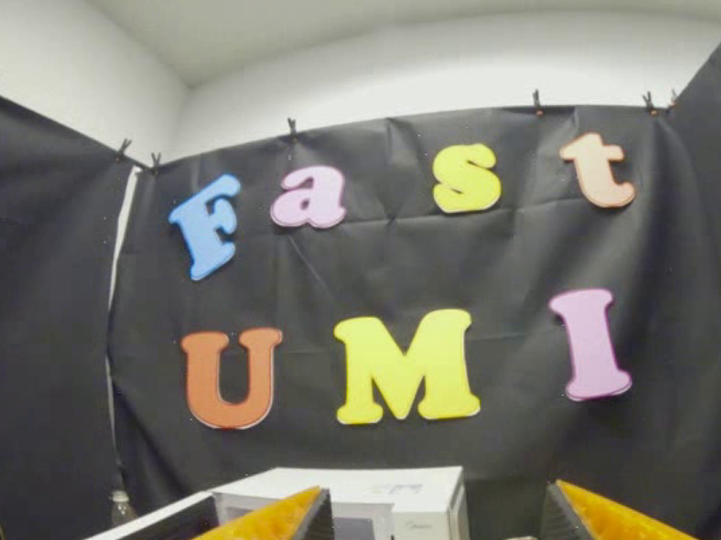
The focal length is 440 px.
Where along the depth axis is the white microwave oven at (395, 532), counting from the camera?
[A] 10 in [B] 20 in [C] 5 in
B

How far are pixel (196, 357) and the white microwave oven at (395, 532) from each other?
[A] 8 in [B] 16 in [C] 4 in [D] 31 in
D

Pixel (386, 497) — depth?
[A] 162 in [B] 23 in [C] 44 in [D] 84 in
B

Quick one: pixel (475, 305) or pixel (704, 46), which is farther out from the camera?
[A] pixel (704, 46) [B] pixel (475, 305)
A

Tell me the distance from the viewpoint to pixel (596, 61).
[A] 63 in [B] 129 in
A

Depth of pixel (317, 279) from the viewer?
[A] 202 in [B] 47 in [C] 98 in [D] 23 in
B

